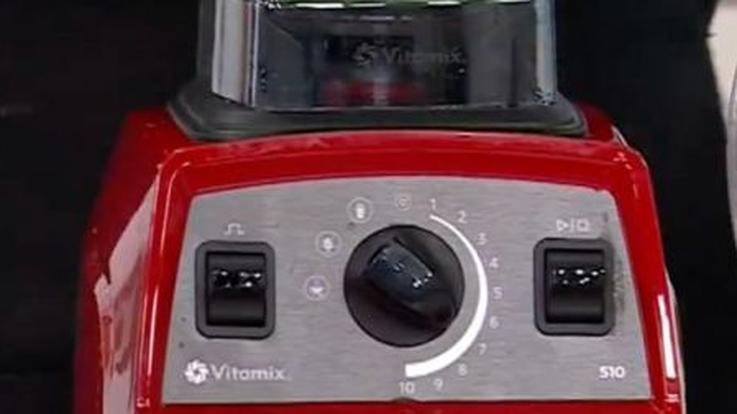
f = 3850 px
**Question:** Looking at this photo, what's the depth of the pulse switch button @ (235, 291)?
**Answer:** Approx. 4.2 ft

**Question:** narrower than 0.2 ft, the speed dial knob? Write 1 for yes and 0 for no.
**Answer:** 1

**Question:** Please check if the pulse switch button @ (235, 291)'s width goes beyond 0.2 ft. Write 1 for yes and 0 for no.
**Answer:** 0

